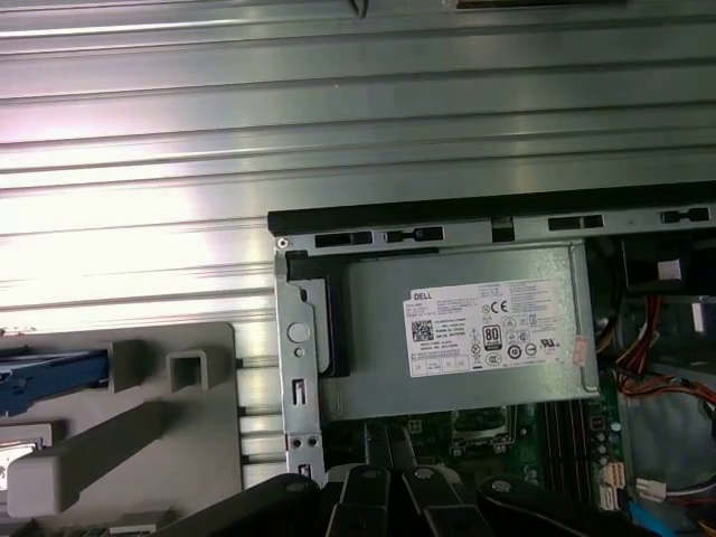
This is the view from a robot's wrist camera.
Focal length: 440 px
### I need the actual distance from point (335, 286) to the disk located at (49, 376), not the on-screen one. Give it in cm. Tell me briefly.
About 19.5 cm.

### How far does point (436, 425) sit from the grey holder located at (124, 424) in cm? Tell me briefly.
About 22.8 cm, straight-line.

### Depth estimate for the grey holder located at (124, 424), please. Give it in cm. Tell me briefly.
Estimated at 30.5 cm.

### Is point (335, 286) more distant from the camera than 34 cm?
no

### The disk located at (49, 376) vs point (352, 500), which is nearer the lens? Tell me briefly.
Closer: point (352, 500)

### Estimate depth: point (185, 204). Give it in cm. Tell me briefly.
Maybe 37.7 cm.

